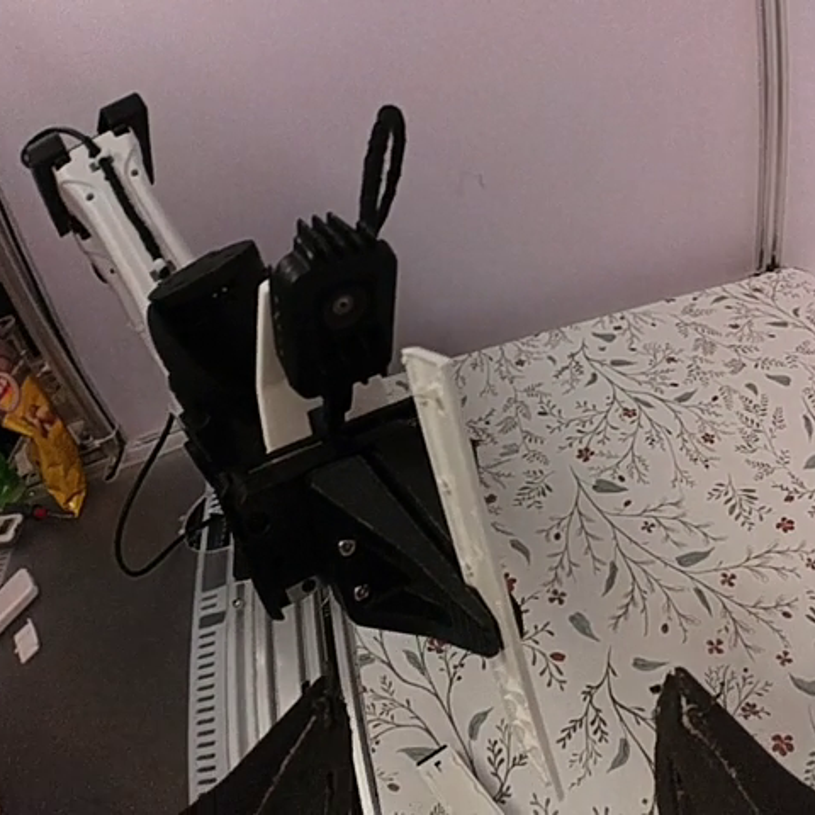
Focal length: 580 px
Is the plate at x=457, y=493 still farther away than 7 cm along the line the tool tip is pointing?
no

